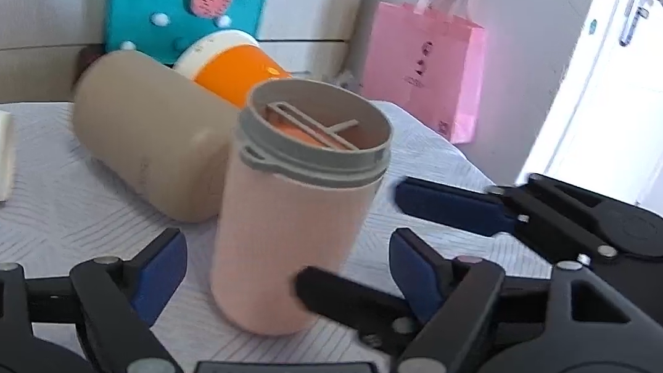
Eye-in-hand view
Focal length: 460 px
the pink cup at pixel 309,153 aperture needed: 2 in
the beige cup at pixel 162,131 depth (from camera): 9 in
